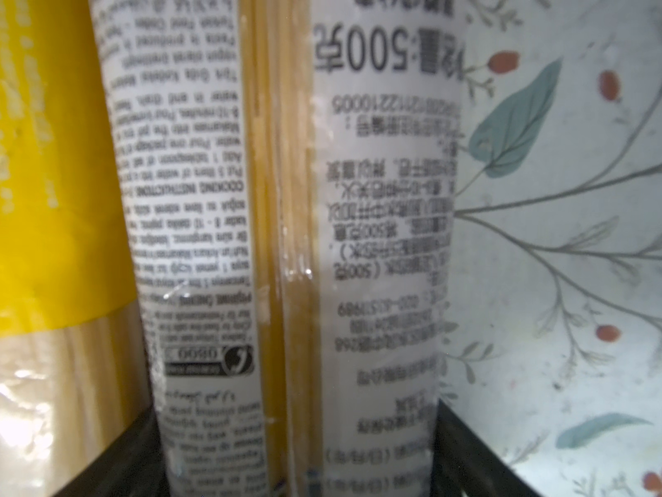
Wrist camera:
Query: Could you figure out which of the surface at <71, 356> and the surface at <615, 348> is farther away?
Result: the surface at <615, 348>
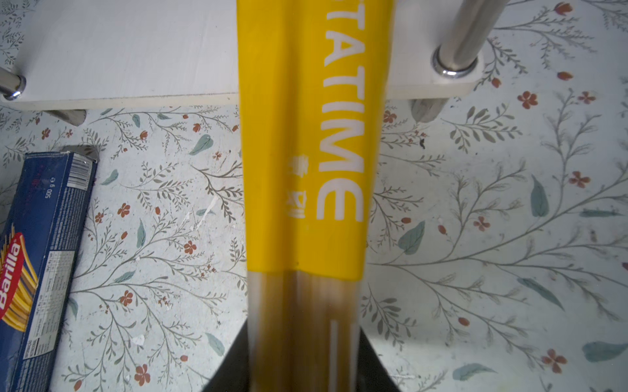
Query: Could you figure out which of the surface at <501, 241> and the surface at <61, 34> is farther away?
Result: the surface at <61, 34>
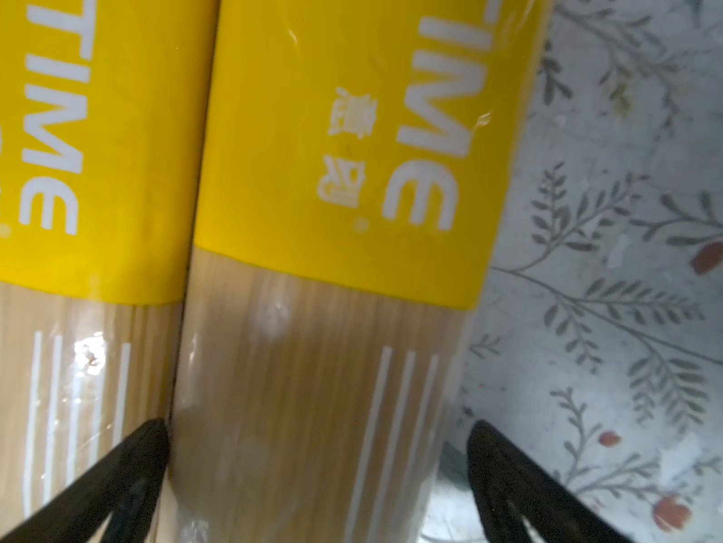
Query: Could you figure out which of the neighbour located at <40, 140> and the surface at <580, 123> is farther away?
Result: the surface at <580, 123>
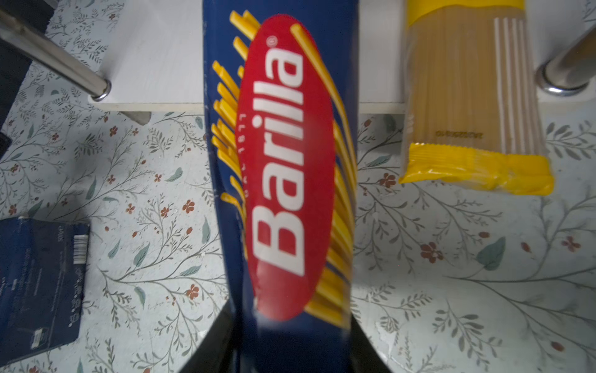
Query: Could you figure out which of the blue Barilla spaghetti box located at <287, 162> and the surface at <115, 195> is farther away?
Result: the surface at <115, 195>
